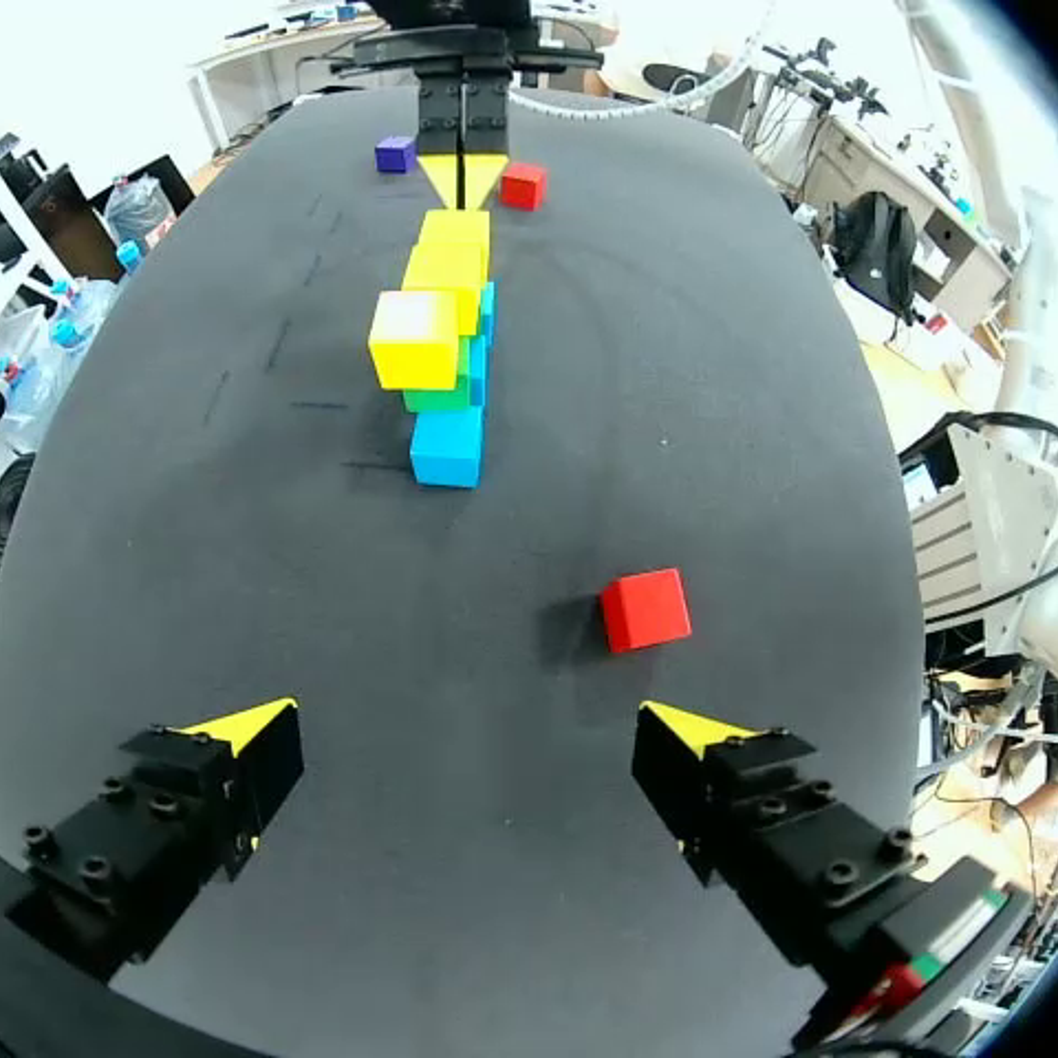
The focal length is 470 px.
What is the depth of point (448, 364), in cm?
16.6
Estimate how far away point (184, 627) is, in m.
0.213
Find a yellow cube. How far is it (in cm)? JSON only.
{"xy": [413, 340], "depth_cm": 15.6}
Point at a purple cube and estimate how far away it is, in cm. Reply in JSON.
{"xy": [397, 148], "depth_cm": 31.0}
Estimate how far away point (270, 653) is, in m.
0.209
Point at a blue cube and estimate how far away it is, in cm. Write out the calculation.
Location: (448, 441)
Edges: (445, 485), (448, 412)
Size in the image = √((448 − 445)² + (485 − 412)²) = 73 px
True size ≈ 3.5 cm
Depth = focal length × true size / size in the image = 470 × 3.5 / 73 = 22.5 cm
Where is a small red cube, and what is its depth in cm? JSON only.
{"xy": [644, 607], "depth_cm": 18.6}
